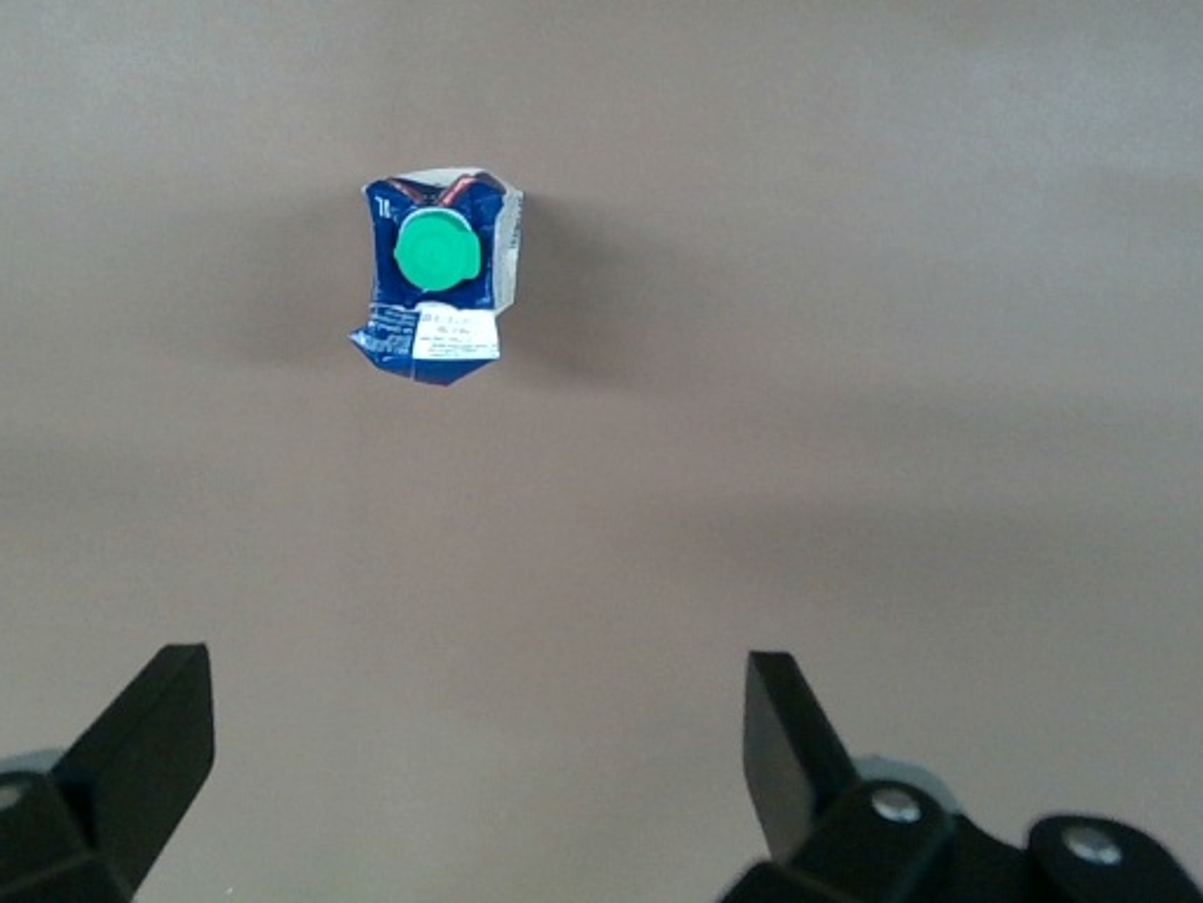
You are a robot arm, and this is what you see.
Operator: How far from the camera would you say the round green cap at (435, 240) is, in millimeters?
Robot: approx. 371 mm
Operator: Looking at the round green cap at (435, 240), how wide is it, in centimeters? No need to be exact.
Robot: approx. 3 cm
